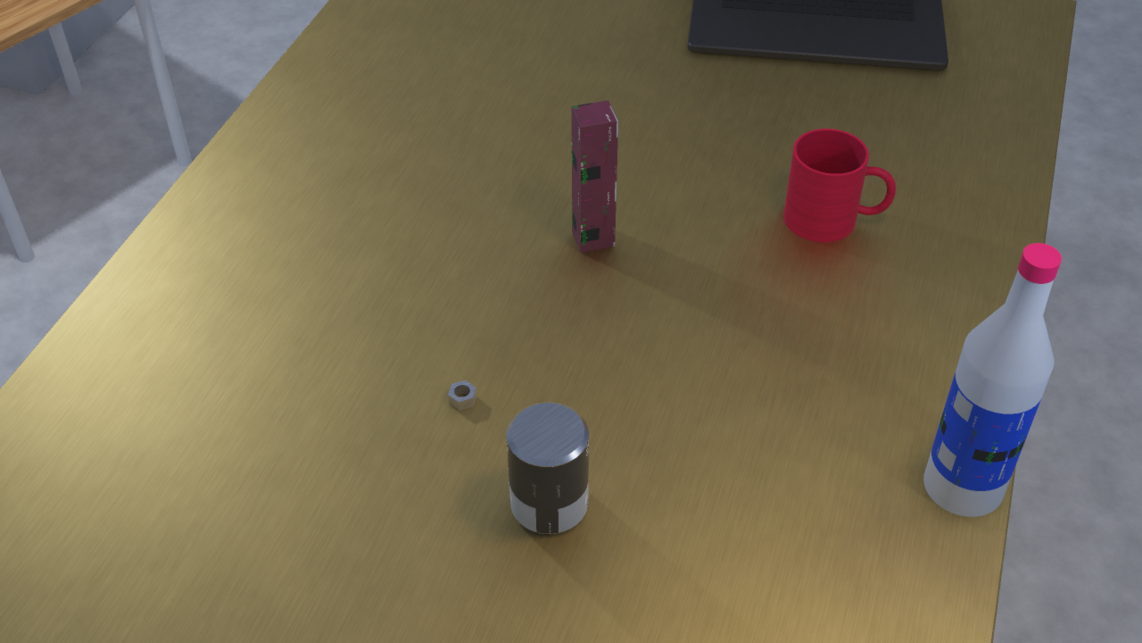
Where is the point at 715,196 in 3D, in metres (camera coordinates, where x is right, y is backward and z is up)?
(0.172, -1.577, 0.149)

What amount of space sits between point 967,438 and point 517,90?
798 millimetres

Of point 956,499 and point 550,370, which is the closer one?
point 956,499

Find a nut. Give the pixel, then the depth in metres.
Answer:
(462, 389), 1.356 metres

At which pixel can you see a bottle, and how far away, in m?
(995,394), 1.131 m

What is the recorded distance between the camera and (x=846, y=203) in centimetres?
148.2

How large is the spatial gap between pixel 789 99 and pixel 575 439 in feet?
2.352

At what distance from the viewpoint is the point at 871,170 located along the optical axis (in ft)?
4.845

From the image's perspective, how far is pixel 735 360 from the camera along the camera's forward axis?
4.566 ft

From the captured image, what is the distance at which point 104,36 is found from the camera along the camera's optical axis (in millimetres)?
3077

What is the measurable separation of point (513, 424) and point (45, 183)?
1868mm

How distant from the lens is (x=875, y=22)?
5.941ft

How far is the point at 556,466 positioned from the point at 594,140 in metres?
0.397

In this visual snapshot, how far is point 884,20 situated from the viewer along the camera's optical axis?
1.814m

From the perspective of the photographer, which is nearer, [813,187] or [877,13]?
[813,187]

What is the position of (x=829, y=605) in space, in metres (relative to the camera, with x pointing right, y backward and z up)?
(0.231, -1.185, -0.253)

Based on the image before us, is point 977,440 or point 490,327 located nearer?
point 977,440

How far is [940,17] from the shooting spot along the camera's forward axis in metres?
1.820

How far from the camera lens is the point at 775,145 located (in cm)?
164.4
